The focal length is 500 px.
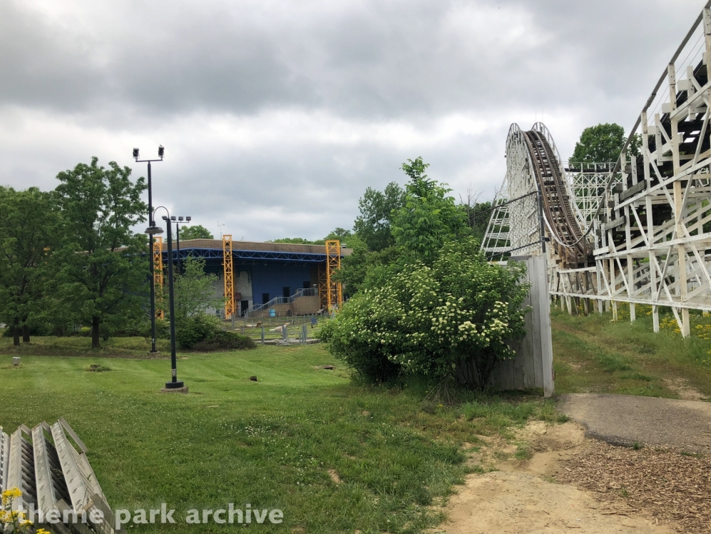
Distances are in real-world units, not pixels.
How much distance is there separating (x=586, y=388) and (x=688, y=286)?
16.6 m

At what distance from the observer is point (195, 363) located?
68.9ft

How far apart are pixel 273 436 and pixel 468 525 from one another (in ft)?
10.9

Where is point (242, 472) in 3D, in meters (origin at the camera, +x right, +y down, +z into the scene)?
(-1.22, 2.21, 5.39)

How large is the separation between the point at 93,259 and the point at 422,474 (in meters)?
22.1

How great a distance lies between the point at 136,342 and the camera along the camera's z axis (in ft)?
92.0

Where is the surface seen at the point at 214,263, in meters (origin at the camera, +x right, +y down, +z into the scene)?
(-16.12, -0.36, 56.94)

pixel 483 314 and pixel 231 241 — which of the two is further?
pixel 231 241

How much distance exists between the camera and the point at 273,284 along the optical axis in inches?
2375

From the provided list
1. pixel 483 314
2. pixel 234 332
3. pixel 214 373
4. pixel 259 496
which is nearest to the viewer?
pixel 259 496

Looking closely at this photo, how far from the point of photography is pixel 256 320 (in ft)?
156

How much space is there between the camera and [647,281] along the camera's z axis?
75.8ft

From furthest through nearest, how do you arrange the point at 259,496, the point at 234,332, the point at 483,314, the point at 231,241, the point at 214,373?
the point at 231,241, the point at 234,332, the point at 214,373, the point at 483,314, the point at 259,496

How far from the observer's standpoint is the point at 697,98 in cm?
1310

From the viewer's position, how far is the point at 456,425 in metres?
7.43

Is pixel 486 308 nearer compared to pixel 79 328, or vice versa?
pixel 486 308

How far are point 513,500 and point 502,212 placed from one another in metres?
48.6

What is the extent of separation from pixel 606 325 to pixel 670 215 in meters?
5.22

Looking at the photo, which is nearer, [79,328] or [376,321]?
[376,321]

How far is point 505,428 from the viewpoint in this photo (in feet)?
24.0

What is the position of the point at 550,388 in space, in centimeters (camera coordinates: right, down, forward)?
(359, 224, 926)

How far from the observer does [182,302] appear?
31.9 metres

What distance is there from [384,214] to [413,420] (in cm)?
6168
